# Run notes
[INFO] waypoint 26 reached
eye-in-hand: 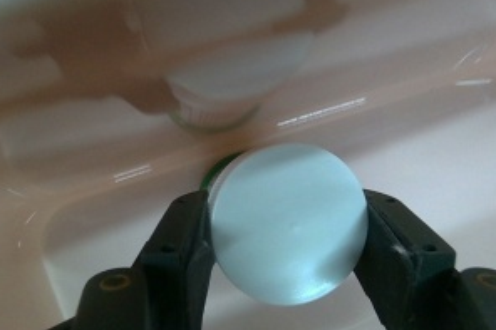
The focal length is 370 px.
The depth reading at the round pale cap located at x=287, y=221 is 3.4 inches.
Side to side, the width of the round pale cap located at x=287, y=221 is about 1.5 inches.
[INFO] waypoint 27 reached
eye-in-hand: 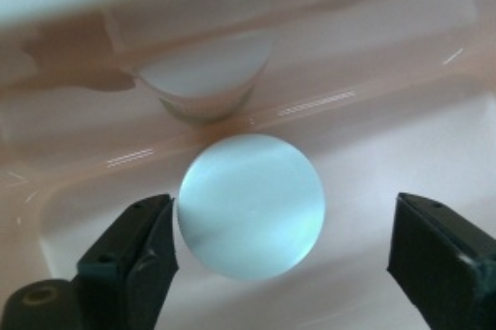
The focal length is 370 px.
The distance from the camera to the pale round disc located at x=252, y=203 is 3.3 inches.
